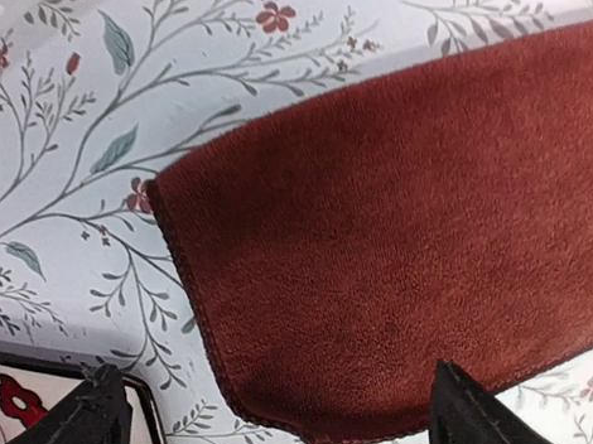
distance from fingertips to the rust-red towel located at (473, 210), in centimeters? 10.1 cm.
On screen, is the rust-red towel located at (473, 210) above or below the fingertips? Above.
